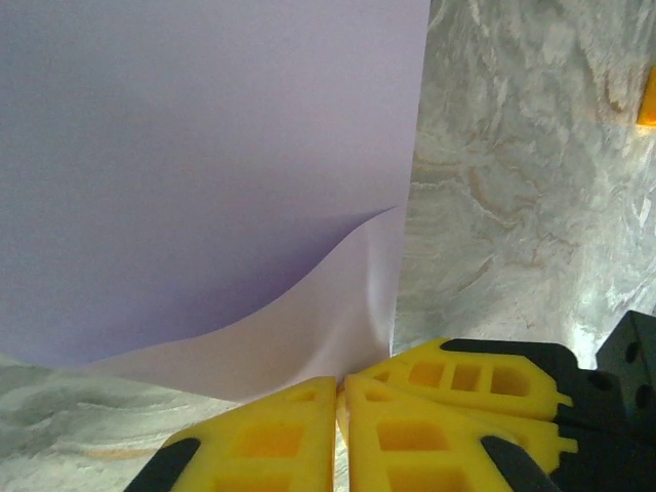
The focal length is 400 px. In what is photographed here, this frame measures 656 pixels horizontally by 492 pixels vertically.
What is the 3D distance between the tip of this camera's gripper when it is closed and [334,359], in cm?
2.9

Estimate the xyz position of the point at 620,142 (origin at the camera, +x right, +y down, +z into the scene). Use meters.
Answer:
(0.163, -0.059, 0.226)

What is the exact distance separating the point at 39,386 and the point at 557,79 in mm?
188

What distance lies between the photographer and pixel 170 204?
77 mm

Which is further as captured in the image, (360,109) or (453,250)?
(453,250)

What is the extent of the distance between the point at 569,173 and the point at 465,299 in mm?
86

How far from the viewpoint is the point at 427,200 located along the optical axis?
129 millimetres

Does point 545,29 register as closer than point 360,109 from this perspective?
No

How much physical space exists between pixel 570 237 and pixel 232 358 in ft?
0.675

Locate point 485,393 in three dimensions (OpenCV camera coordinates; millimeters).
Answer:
(42, 40, 110)

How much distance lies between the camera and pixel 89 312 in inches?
2.93

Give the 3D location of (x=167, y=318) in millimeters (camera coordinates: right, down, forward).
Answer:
(-35, 15, 85)

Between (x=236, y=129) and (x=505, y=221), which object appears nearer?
(x=236, y=129)

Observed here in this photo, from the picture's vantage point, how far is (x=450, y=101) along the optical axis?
12.0 centimetres

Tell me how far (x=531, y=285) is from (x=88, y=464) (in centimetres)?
20.3

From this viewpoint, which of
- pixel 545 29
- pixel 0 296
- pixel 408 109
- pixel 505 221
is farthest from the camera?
pixel 505 221

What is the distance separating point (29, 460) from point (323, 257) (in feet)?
0.244

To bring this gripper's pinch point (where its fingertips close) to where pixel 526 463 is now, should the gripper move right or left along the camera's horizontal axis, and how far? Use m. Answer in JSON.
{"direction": "right", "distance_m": 0.026}

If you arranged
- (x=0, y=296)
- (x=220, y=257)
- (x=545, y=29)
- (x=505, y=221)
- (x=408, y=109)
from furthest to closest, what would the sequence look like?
(x=505, y=221) → (x=545, y=29) → (x=408, y=109) → (x=220, y=257) → (x=0, y=296)

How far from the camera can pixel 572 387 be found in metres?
0.108

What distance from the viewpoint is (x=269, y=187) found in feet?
0.295

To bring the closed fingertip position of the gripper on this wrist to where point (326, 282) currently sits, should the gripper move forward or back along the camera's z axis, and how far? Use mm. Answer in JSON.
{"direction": "forward", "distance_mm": 18}

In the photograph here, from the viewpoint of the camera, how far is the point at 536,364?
11.5cm

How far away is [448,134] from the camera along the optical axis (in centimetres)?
12.5

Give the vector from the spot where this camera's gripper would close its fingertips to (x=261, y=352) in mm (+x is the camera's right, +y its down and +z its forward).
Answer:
(-20, -8, 11)

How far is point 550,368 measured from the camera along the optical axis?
0.113m

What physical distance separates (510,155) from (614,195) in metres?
0.145
